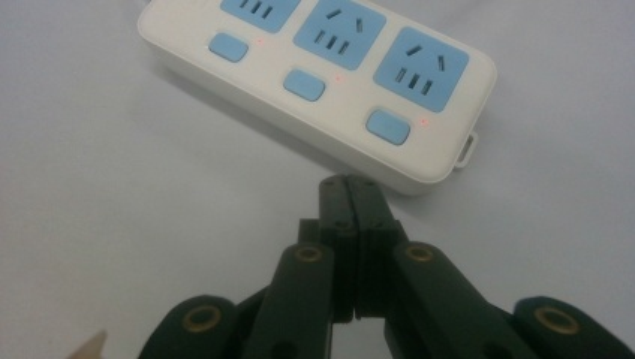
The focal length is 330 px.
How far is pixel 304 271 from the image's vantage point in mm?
65

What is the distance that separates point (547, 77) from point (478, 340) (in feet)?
0.600

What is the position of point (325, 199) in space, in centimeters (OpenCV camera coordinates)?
(0.2, 0.6, 9.0)

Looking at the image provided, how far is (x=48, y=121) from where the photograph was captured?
179 millimetres

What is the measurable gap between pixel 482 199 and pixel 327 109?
3.54 inches

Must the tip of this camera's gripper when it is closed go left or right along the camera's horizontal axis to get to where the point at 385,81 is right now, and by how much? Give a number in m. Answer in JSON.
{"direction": "right", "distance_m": 0.022}

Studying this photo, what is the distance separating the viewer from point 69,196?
0.168 metres

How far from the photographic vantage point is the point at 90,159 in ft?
0.568

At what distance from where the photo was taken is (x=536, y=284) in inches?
5.95

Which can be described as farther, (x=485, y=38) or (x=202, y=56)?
(x=485, y=38)

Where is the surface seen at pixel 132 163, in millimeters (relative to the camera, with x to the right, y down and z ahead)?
(-98, -8, 172)

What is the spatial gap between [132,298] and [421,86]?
0.168 metres

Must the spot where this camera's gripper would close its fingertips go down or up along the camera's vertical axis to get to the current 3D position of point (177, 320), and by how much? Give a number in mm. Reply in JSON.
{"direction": "down", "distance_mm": 18}

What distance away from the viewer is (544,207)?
0.525ft

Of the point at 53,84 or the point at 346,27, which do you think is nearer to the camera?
the point at 346,27

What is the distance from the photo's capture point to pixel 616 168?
0.164 meters

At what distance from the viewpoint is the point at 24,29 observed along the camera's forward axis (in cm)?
19.4

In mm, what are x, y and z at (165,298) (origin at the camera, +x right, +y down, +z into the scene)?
(-72, 57, 155)

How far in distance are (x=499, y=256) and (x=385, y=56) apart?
10.9 centimetres

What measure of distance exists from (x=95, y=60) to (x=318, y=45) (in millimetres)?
135

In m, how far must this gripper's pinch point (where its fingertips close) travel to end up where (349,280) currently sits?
0.038

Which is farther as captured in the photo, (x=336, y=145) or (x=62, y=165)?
(x=62, y=165)

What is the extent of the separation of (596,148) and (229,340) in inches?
7.85

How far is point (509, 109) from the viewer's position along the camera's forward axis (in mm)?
173

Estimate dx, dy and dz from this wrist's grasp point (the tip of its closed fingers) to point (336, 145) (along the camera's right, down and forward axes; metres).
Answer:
(0.000, -0.022, 0.035)
